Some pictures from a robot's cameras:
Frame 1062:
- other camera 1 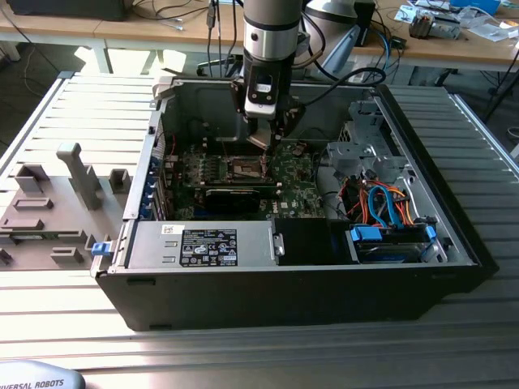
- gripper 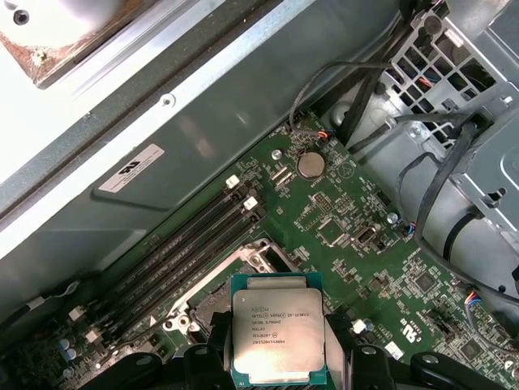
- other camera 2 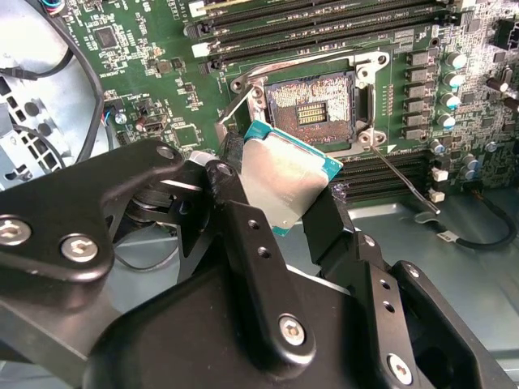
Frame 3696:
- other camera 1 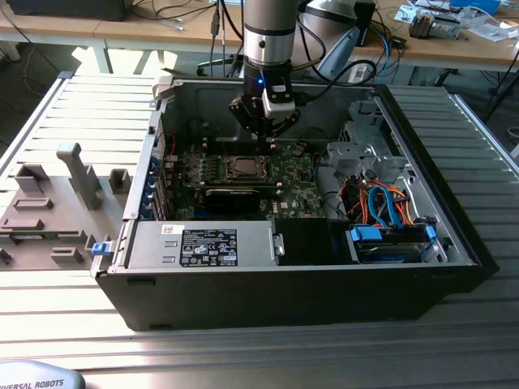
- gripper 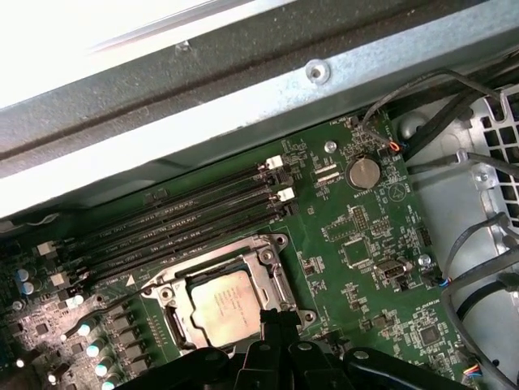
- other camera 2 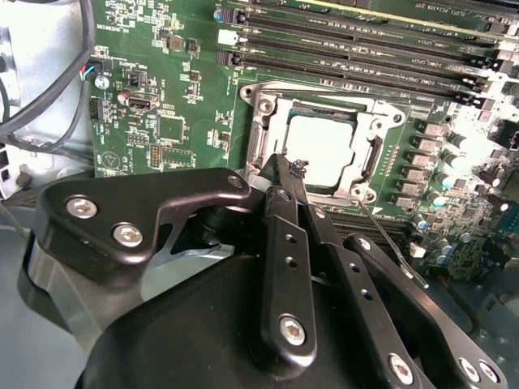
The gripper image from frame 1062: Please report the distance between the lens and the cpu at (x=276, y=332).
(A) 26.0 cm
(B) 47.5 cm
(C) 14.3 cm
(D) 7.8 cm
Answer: (C)
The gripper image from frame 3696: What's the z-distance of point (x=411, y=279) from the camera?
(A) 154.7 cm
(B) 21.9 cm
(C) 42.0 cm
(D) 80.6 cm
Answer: (B)
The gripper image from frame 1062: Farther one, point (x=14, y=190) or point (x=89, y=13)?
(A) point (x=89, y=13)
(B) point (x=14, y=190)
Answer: (A)
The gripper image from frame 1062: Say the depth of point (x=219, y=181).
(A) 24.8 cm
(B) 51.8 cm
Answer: (A)
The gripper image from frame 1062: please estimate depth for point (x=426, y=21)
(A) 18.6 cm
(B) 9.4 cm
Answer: (A)
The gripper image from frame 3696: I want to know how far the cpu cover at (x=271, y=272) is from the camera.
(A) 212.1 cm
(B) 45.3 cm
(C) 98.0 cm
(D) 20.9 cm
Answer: (D)
